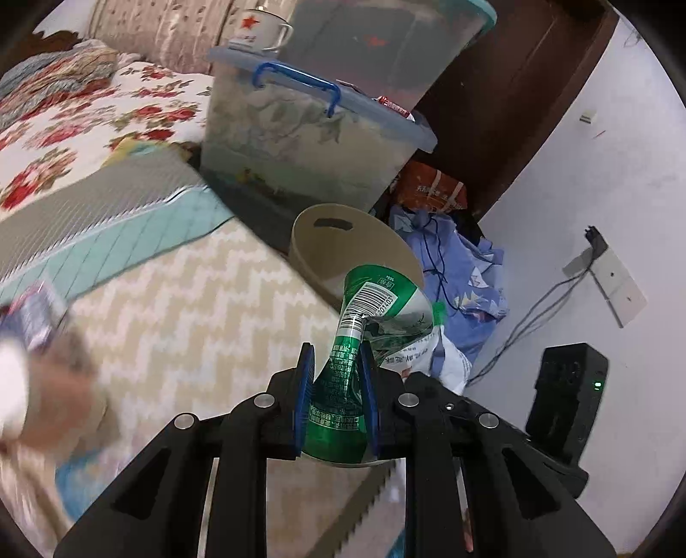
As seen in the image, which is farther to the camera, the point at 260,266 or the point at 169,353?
the point at 260,266

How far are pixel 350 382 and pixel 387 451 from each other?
4.4 cm

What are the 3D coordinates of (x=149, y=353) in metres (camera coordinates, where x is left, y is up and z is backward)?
(0.144, -0.050, -0.161)

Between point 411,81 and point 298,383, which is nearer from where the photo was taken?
point 298,383

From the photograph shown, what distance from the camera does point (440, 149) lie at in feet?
3.44

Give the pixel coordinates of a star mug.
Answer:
(257, 28)

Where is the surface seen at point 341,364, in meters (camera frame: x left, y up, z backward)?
(-0.002, -0.032, -0.108)

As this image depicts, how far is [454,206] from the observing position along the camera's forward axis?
1065mm

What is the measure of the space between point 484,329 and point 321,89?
72.1 centimetres

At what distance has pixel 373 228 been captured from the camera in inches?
17.91

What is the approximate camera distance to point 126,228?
21.9 cm

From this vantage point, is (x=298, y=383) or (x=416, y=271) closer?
(x=298, y=383)

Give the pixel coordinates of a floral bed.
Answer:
(86,120)

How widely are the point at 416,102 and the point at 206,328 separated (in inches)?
19.65

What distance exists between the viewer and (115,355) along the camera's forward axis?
14.4 cm

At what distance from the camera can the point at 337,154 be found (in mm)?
410

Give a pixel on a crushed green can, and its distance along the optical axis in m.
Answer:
(343, 386), 0.106 m

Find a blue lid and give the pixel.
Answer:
[389,123]

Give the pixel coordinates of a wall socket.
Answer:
(618, 283)

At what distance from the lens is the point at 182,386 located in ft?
0.53

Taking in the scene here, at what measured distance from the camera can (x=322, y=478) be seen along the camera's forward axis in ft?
0.53

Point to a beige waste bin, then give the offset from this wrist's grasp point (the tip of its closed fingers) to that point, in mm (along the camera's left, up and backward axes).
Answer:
(325, 244), offset (19, 112, -334)

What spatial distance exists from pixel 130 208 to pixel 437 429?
356mm
